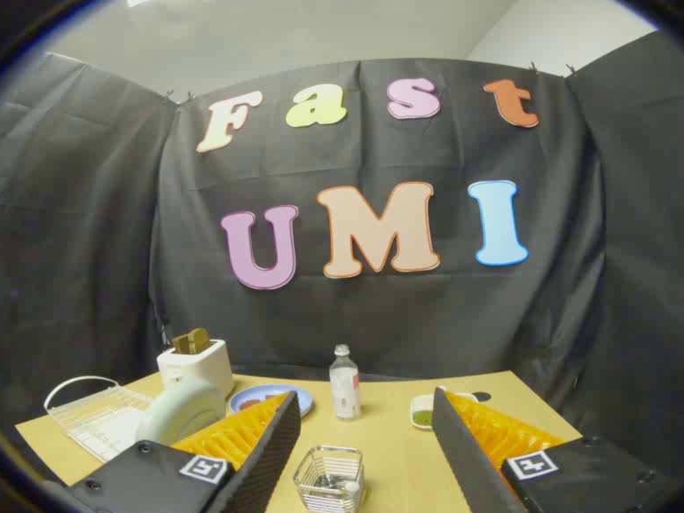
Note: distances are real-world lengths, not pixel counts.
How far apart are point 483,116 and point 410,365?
1.073m

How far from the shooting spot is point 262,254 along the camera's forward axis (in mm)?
1047

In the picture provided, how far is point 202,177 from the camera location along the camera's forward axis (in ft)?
3.598

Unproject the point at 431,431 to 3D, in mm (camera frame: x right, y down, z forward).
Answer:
(169, 395, 454)

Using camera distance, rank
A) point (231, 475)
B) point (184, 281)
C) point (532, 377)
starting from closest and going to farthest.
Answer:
point (231, 475) → point (532, 377) → point (184, 281)

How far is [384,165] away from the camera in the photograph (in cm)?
96.0

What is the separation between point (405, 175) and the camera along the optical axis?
3.081 ft

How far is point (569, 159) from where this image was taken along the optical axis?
70.6 cm

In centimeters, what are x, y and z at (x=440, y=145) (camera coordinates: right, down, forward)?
(33.3, -46.0, 91.9)

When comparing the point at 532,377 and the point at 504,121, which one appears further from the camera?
the point at 504,121

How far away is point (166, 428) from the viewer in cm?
20.6

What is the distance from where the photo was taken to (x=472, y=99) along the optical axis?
89.2cm

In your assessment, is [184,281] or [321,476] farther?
[184,281]

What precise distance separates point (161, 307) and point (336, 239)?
0.817 meters

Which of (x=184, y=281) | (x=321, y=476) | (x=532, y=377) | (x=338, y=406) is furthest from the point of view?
(x=184, y=281)

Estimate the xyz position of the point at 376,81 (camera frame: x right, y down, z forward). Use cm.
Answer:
(11.6, -84.7, 100.1)

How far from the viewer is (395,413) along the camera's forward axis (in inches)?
22.03

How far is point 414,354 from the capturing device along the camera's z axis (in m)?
0.897

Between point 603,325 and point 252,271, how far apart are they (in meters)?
1.230

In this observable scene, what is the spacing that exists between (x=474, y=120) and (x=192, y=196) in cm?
115.2

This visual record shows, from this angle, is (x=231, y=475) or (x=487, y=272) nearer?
(x=231, y=475)

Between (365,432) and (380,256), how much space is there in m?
0.619

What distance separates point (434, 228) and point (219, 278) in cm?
81.5
